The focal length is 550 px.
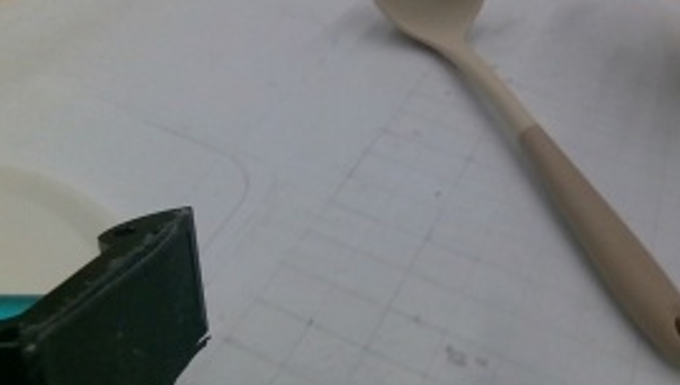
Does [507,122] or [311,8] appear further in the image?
[311,8]

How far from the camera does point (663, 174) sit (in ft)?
0.905

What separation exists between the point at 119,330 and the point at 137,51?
0.304m

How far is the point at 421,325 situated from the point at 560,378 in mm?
55

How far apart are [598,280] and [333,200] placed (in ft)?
0.407

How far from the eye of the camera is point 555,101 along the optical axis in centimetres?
32.3

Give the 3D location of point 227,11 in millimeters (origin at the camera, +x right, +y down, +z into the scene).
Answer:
(-75, -124, 386)

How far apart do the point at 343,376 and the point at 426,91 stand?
0.625ft

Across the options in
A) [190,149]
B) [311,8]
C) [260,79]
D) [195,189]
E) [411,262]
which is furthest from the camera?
[311,8]

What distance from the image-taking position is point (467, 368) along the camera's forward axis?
195mm

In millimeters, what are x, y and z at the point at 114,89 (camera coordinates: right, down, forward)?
(-121, -56, 316)

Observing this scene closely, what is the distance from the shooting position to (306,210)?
253 mm

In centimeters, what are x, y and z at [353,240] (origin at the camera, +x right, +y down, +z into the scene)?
(0.7, 2.1, 24.0)

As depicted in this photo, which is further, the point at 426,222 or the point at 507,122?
the point at 507,122

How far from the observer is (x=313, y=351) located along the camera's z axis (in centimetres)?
20.1

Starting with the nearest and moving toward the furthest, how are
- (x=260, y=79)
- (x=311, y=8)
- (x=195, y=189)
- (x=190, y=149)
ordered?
1. (x=195, y=189)
2. (x=190, y=149)
3. (x=260, y=79)
4. (x=311, y=8)

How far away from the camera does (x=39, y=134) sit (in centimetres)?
28.6

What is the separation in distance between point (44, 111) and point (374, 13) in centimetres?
21.9

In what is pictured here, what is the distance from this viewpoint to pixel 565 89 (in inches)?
13.11

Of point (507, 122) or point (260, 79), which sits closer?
point (507, 122)

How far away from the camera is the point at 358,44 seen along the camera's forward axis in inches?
14.37

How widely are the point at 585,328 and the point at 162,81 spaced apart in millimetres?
256

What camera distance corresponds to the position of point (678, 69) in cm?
35.3
